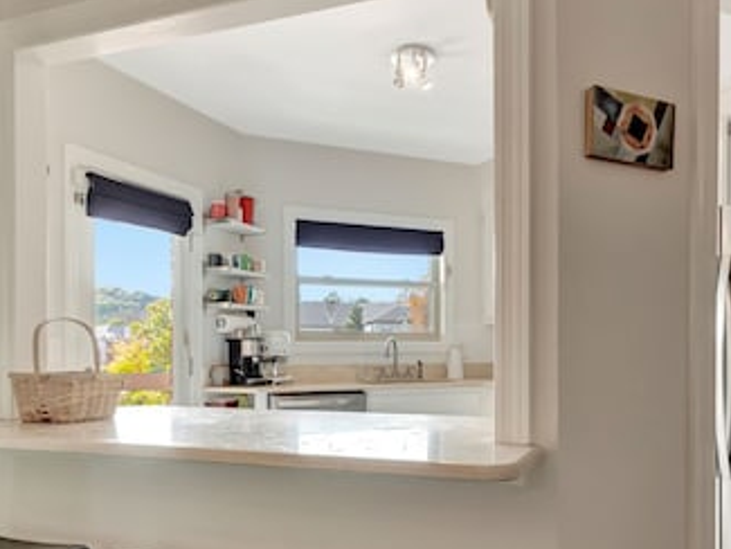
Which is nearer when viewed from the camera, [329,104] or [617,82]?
[617,82]

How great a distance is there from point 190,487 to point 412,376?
11.4 ft

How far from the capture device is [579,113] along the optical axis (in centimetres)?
165

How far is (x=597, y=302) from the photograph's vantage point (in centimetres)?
162

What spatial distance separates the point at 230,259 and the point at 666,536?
11.4 feet

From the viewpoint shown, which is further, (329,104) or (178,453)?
(329,104)

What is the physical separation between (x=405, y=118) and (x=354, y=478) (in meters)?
3.22

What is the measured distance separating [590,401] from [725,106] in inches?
97.8

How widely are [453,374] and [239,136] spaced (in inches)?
90.0

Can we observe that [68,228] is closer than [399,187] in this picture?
Yes

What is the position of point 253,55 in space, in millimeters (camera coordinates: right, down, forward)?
(-526, -1039, 3628)

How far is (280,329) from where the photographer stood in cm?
504

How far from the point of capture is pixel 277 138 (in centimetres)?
505

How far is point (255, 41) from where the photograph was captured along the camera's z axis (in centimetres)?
346

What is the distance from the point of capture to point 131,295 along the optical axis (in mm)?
3922

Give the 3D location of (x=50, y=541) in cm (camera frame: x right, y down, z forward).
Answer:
(-91, 78, 209)

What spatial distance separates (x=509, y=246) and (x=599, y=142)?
1.05ft

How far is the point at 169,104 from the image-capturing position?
428cm

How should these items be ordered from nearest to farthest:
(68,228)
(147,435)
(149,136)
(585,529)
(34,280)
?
1. (585,529)
2. (147,435)
3. (34,280)
4. (68,228)
5. (149,136)

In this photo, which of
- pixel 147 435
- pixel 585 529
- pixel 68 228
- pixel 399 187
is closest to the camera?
pixel 585 529

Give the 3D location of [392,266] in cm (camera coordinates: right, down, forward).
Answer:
(22, -5, 548)

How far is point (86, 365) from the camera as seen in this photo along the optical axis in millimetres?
3493

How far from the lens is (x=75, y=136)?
3.51 m
